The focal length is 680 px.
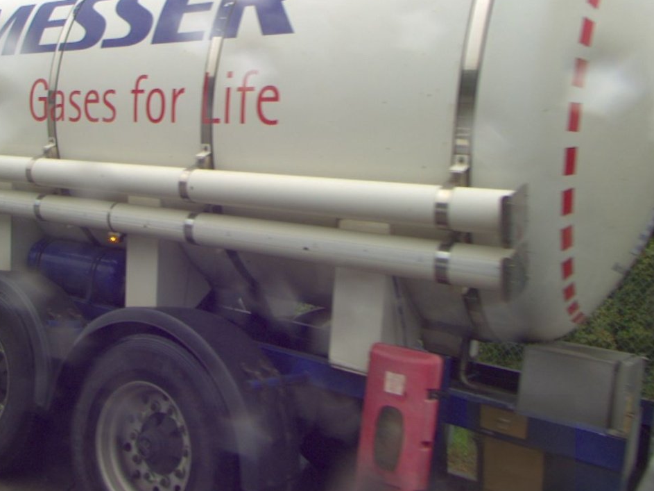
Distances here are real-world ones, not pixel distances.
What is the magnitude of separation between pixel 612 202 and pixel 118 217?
2244mm

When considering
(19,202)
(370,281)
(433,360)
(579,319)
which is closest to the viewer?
(370,281)

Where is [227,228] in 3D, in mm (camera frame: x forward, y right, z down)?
(3149, -464, -77)

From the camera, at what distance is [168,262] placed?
3.55 meters

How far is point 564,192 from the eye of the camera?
9.10 feet

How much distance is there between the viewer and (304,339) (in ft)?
15.8

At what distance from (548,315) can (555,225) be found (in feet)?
1.44

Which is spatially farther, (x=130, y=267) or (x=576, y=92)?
(x=130, y=267)

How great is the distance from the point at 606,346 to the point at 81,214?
264 cm

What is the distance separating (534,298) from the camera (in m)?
2.78

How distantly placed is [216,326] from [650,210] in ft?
9.33

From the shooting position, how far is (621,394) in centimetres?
306

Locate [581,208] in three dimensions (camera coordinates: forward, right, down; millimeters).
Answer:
(2835, 951, -138)

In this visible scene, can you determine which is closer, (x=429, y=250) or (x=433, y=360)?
(x=429, y=250)

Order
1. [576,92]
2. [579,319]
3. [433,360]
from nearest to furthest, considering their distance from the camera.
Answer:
[576,92] → [579,319] → [433,360]

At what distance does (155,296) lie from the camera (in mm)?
3552

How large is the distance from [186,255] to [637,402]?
7.10 feet

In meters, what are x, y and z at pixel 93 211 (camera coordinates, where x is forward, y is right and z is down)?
(3.55, -1.26, -0.18)

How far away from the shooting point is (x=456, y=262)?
2570 millimetres

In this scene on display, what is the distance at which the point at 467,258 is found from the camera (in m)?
2.56

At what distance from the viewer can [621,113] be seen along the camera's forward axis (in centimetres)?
280

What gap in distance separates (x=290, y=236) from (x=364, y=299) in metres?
0.40

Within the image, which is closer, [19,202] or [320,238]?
[320,238]
